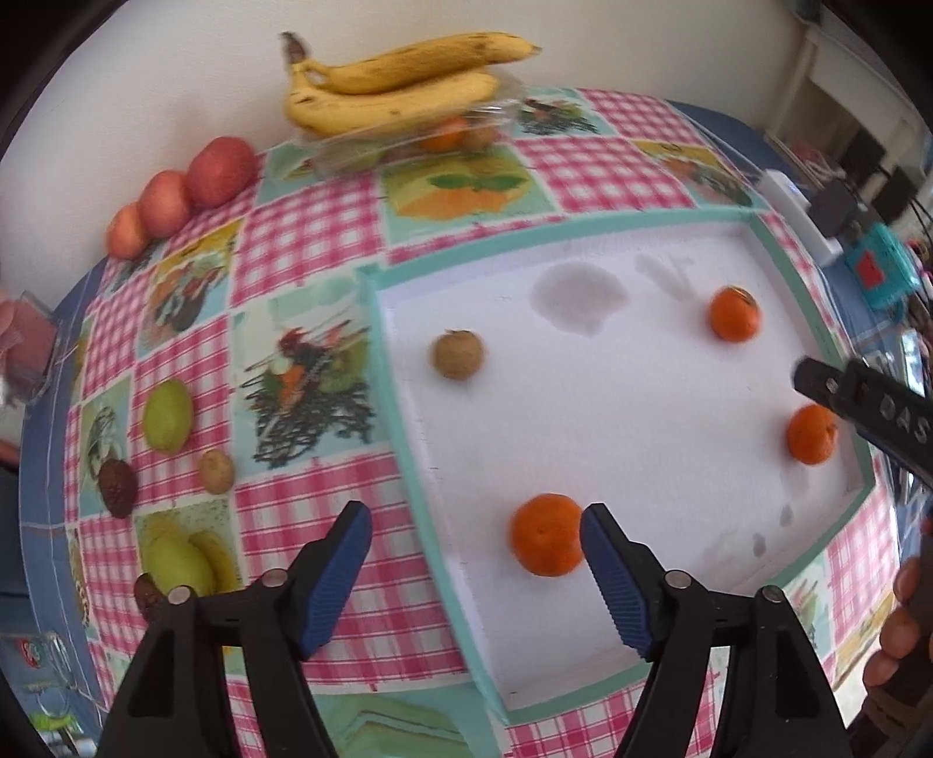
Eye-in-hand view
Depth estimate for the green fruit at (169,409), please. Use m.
Approximately 0.16 m

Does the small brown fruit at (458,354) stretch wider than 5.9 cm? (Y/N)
N

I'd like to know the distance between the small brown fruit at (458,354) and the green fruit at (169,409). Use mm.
Approximately 183 mm

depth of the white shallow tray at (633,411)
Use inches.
Approximately 7 in

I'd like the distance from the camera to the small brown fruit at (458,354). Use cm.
Approximately 16 cm

